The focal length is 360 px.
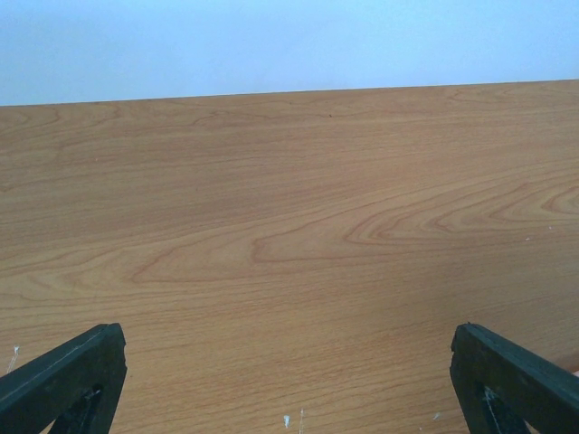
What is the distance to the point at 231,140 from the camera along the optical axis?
0.385 metres

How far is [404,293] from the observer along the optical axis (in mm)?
329

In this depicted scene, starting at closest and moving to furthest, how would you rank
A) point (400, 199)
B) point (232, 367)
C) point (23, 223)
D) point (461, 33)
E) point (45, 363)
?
1. point (45, 363)
2. point (232, 367)
3. point (23, 223)
4. point (400, 199)
5. point (461, 33)

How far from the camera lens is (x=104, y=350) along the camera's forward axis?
0.085 meters

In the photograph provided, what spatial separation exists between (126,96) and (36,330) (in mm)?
257

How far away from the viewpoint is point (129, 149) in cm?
36.4

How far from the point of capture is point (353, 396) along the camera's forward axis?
0.283 meters

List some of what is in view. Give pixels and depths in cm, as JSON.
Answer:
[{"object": "table", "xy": [289, 226], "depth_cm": 34.6}]

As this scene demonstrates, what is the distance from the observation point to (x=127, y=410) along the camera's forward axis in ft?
0.856

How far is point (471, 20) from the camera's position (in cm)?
39.4

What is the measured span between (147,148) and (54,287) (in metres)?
0.157

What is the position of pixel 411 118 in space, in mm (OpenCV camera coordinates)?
(154, -123, 433)

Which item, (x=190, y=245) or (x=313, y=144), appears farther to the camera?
(x=313, y=144)

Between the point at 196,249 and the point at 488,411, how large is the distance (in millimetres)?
276

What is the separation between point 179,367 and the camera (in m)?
0.278

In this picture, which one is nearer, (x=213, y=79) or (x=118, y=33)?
(x=118, y=33)

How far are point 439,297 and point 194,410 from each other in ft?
0.766

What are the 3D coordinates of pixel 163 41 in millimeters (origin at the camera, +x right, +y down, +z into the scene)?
(-123, -178, 350)
